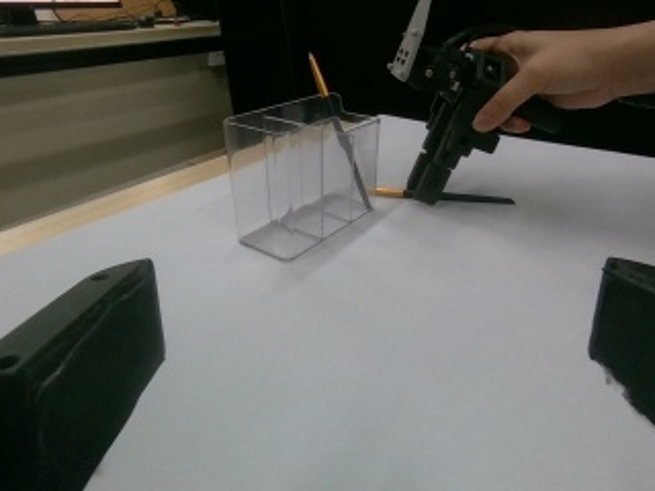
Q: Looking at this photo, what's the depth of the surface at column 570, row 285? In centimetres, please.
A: 31.1 centimetres.
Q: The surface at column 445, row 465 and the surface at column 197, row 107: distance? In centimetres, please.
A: 182.9 centimetres.
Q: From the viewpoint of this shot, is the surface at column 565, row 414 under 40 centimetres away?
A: Yes.
